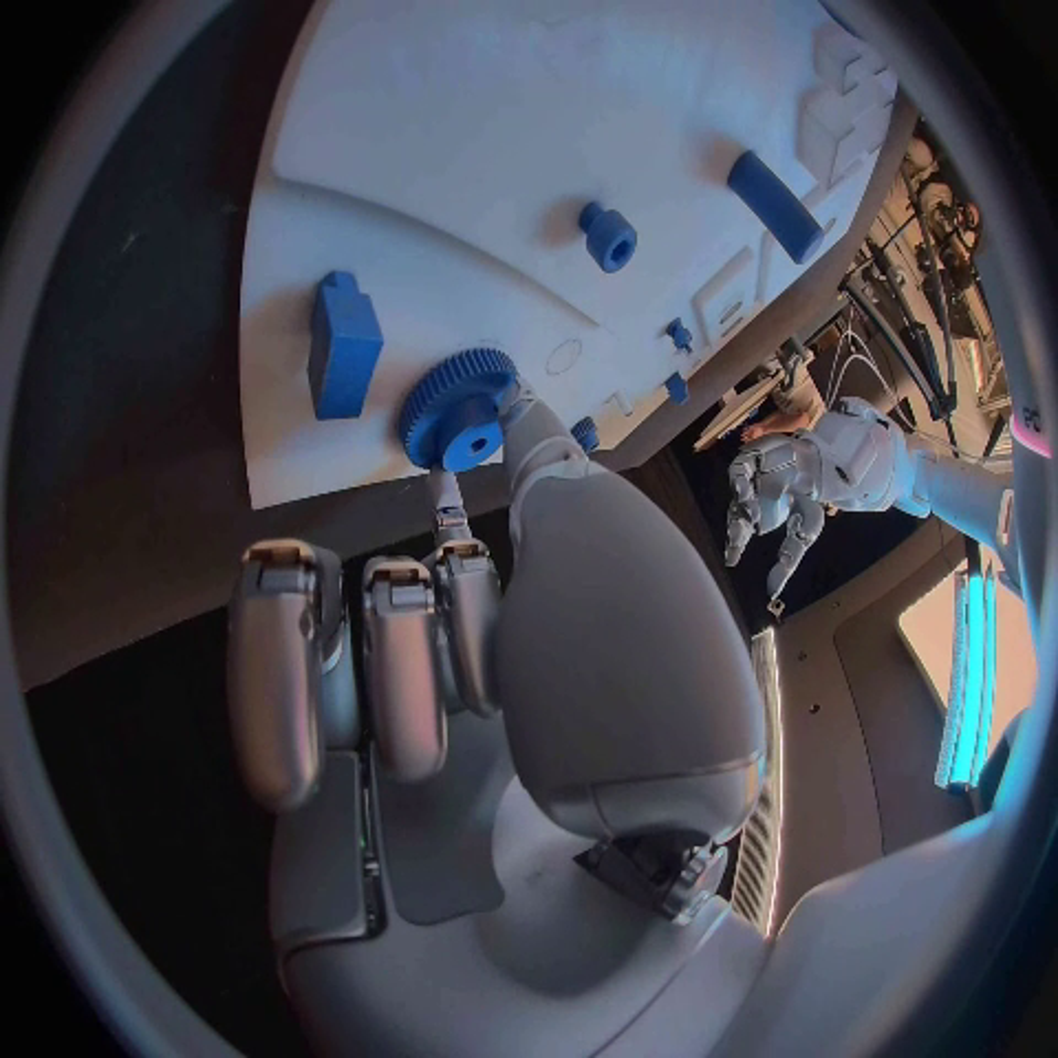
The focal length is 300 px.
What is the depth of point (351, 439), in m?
0.115
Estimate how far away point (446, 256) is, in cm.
7.3
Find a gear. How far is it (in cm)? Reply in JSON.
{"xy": [457, 406], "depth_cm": 12.0}
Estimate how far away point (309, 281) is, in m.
0.056
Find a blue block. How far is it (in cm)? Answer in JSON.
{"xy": [344, 340], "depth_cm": 5.5}
